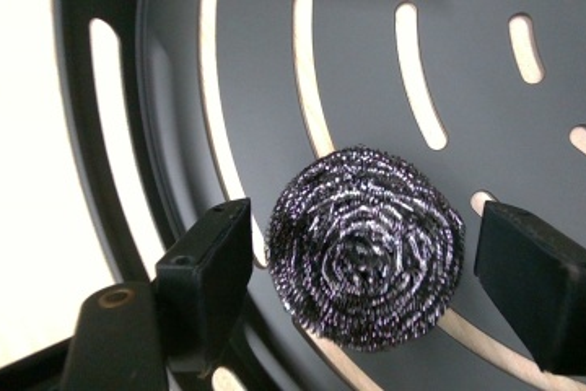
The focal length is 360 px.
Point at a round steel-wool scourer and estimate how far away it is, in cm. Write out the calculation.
Position in the image: (365, 243)
Edge pixels: (274, 209), (453, 289)
Size in the image = sqrt((453 - 274)**2 + (289 - 209)**2) = 196 px
Actual size ~ 5.4 cm
Distance = focal length * actual size / size in the image = 360 * 5.4 / 196 = 9.9 cm
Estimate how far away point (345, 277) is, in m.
0.099
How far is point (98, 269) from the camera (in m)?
0.157
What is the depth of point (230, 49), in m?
0.145
